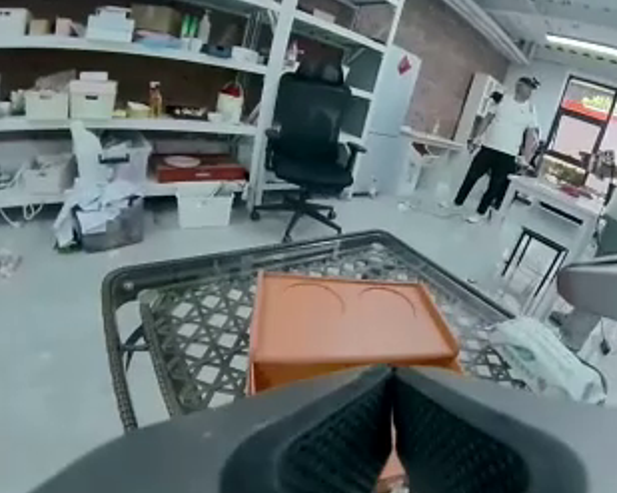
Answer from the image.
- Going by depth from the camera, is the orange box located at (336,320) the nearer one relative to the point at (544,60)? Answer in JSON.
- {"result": true}
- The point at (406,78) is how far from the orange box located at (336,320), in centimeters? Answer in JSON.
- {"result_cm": 276.2}
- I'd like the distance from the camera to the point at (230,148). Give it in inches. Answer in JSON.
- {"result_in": 100.1}
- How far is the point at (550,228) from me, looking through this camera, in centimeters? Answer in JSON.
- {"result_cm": 143.8}
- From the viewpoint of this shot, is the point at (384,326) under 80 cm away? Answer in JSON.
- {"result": true}
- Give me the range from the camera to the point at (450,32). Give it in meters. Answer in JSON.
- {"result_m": 3.024}
